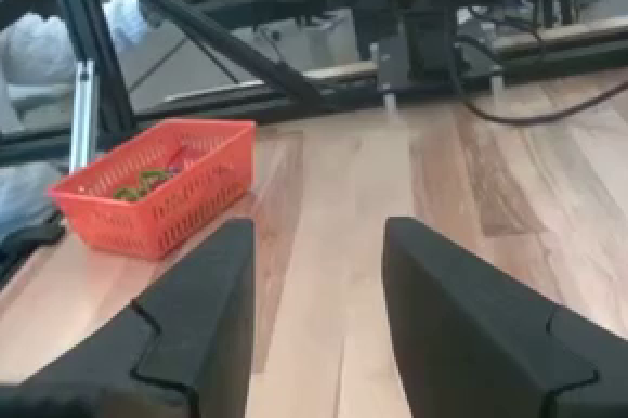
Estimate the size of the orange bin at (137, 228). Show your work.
Real span ≈ 16.4 cm
Edges: (80, 236), (255, 135)
Span in pixels = √((255 - 80)² + (236 - 135)²) = 202 px
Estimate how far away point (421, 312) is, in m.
0.088
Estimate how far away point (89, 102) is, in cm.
75.1
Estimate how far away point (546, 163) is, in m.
0.534
